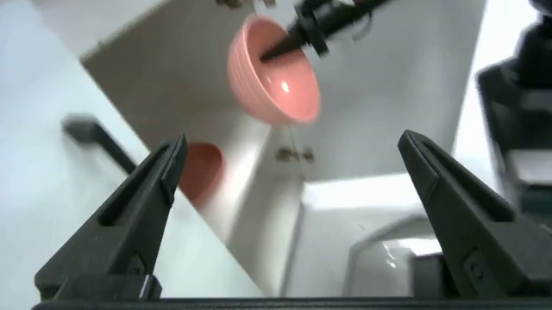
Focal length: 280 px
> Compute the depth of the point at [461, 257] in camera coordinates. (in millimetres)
90 mm.
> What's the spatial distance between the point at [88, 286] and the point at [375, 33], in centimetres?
55.5 cm.
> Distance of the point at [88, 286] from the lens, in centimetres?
6.4 cm.
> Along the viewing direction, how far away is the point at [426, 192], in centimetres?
11.0 cm.
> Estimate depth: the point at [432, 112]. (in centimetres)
60.3 cm.
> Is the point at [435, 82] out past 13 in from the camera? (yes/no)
Yes.
